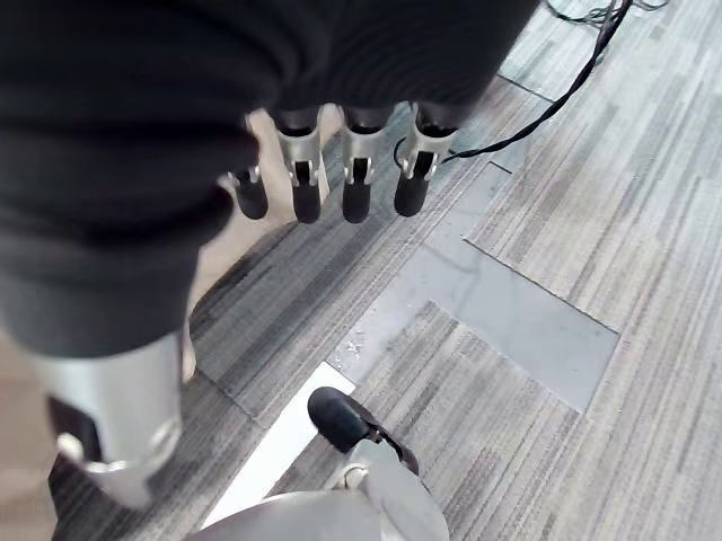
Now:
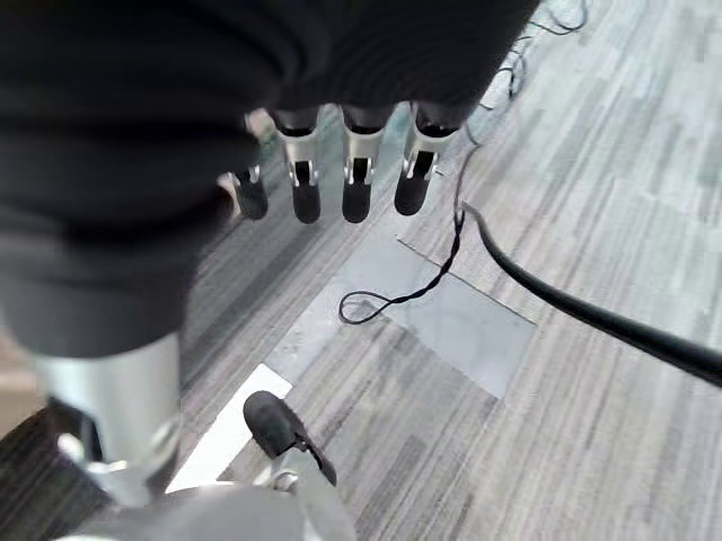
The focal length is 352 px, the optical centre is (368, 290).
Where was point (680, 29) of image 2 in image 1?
out of view
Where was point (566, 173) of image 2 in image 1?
on the gripper
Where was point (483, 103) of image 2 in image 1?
on the gripper
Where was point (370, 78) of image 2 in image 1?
on the gripper
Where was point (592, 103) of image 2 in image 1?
on the gripper
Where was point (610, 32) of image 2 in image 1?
on the gripper
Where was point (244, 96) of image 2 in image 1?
on the gripper
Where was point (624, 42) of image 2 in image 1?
on the gripper
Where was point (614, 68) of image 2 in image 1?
on the gripper
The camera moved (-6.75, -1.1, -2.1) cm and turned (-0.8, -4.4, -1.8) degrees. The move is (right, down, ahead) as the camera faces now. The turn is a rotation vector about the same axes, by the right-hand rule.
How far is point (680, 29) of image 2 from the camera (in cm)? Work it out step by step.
In image 1: out of view, so can't triangulate
Depth ≈ 3.9 cm
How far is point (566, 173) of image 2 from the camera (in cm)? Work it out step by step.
In image 1: it moves with the camera, so can't triangulate
Depth ≈ 5.3 cm
